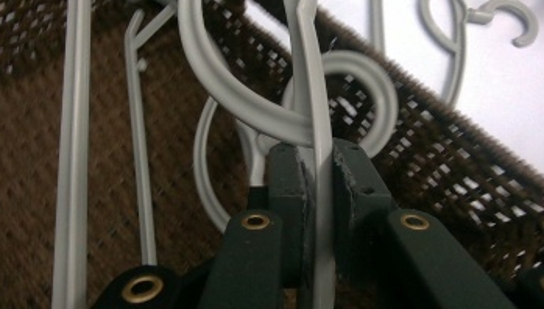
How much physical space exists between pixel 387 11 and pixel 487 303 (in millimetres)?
379

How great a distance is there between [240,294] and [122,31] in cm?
32.7

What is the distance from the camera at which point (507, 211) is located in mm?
179

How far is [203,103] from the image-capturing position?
29.2 cm

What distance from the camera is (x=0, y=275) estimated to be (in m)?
0.233

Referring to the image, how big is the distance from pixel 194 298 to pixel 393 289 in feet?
0.128

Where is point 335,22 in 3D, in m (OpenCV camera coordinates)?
(0.036, -0.075, 0.189)

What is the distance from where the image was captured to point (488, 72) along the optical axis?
1.124 ft

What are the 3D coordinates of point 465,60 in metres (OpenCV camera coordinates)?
(0.204, -0.099, 0.345)

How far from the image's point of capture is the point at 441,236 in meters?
0.066

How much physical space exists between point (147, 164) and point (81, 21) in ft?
0.493

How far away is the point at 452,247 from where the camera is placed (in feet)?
0.206

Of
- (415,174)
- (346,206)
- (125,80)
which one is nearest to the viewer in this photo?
(346,206)

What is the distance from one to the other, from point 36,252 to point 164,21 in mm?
211

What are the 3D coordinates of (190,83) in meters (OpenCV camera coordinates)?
(-0.071, -0.063, 0.299)

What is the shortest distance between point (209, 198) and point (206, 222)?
21 millimetres

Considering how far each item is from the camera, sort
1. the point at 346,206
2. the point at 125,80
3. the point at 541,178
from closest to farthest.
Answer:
the point at 346,206 < the point at 541,178 < the point at 125,80

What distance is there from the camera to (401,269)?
0.062 metres

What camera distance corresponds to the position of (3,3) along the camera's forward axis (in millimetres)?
266

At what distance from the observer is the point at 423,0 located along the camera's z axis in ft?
1.225

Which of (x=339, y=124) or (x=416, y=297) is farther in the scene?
(x=339, y=124)

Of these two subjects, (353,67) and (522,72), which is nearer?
(353,67)

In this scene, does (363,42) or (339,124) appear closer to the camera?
(363,42)
